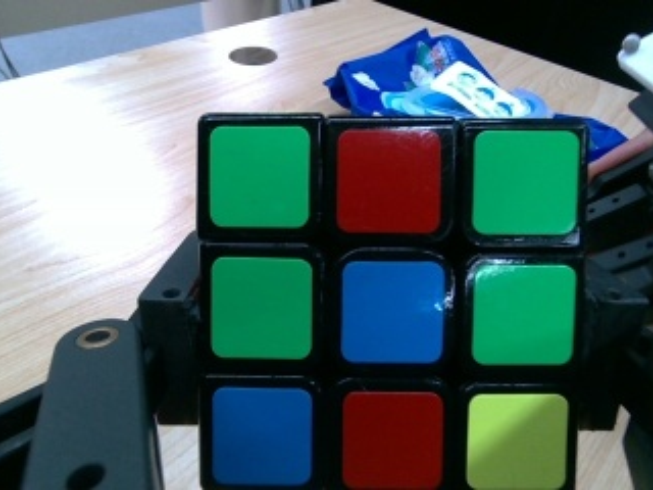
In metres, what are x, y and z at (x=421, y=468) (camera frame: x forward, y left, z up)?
(0.072, -0.016, -0.037)

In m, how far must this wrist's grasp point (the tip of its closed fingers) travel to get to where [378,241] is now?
0.04

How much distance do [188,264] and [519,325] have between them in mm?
60

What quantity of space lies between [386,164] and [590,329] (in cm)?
4.4

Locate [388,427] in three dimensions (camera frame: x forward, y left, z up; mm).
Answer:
(72, -10, -30)

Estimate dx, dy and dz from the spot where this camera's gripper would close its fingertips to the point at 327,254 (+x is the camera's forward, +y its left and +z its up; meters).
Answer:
(-0.040, 0.009, 0.000)

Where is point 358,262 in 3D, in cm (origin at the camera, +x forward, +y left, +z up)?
(7.2, -0.5, -0.3)

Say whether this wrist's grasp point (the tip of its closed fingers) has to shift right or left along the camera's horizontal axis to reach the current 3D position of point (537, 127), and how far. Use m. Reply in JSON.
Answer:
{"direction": "right", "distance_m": 0.025}

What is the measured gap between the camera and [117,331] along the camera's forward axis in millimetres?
72

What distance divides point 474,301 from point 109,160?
30.0cm

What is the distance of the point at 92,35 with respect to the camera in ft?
5.79

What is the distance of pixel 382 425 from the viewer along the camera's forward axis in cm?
7.2

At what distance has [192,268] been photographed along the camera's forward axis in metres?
0.08

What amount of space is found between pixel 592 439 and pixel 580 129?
167 millimetres

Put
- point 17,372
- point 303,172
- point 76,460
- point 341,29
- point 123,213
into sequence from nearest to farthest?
point 76,460, point 303,172, point 17,372, point 123,213, point 341,29

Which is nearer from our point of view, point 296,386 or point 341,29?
point 296,386

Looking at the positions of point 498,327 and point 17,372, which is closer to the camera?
point 498,327

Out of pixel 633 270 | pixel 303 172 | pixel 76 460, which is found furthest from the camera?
pixel 633 270

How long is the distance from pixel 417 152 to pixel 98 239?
231mm

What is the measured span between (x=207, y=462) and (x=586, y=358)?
6.6cm

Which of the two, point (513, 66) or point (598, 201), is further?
point (513, 66)

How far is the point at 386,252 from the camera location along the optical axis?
7.1 centimetres

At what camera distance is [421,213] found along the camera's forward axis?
0.07 m

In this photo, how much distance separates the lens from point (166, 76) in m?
0.41

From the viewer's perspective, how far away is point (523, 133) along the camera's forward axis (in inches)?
2.76

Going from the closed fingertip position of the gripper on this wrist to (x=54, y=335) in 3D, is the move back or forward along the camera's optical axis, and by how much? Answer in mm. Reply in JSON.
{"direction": "forward", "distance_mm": 92}

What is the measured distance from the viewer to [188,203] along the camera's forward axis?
278mm
